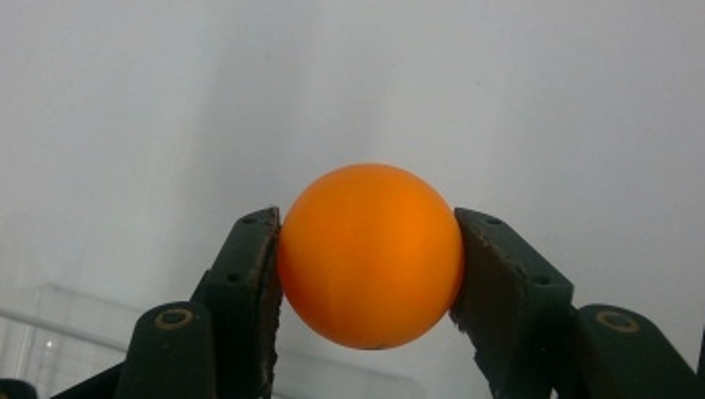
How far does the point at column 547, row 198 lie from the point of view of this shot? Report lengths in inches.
Estimated at 9.8 in.
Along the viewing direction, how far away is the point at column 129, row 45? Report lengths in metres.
About 0.294 m.
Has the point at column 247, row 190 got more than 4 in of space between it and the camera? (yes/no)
Yes.
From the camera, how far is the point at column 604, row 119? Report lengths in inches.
I'd estimate 9.8 in.
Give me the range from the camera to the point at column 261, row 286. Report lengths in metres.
Approximately 0.073 m.
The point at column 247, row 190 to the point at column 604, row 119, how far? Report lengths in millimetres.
Just about 207 mm.
